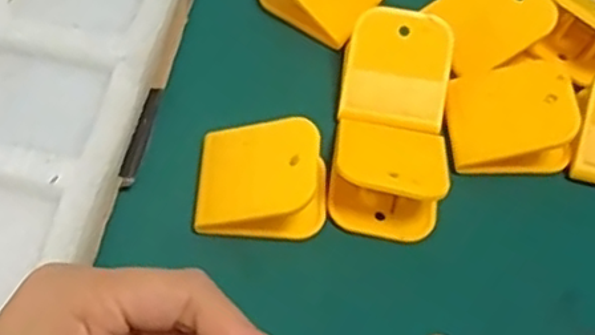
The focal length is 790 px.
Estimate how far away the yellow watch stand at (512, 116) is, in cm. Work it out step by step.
Edge pixels: (445, 115), (580, 115)
Actual size ≈ 6.2 cm
Size in the image = 580 − 445 = 135 px
Depth = focal length × actual size ÷ size in the image = 790 × 6.2 ÷ 135 = 36.3 cm
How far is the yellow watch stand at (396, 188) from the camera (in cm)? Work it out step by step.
Edge pixels: (330, 169), (448, 191)
Actual size ≈ 5.2 cm
Size in the image = √((448 − 330)² + (191 − 169)²) = 120 px
Depth = focal length × actual size ÷ size in the image = 790 × 5.2 ÷ 120 = 34.2 cm
